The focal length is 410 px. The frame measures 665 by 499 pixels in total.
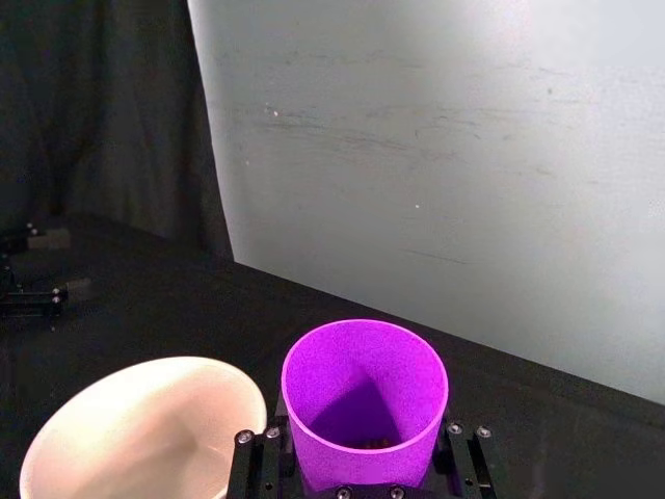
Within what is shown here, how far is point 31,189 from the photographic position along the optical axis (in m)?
0.76

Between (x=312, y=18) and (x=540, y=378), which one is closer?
(x=540, y=378)

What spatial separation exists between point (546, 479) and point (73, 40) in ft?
3.08

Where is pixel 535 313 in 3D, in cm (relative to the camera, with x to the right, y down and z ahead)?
(35.0, 10.9, 69.9)

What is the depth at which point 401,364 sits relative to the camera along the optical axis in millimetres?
153

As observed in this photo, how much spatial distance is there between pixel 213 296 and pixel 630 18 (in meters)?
0.63

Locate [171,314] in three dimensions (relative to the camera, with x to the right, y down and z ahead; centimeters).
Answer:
(-19.2, 7.7, 49.1)

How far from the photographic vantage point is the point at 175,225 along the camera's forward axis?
91.5 centimetres

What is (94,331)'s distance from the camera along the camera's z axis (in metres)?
0.46

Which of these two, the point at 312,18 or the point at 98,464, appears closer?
the point at 98,464

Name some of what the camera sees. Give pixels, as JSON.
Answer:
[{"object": "mung beans", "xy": [367, 444]}]

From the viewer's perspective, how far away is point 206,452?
30.5 centimetres

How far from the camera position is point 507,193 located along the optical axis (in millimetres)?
654

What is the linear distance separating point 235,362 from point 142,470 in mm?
138

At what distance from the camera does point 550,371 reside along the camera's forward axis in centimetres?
40.0

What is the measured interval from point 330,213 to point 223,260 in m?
0.29

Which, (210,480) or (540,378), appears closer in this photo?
(210,480)

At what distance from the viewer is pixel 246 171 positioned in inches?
36.51
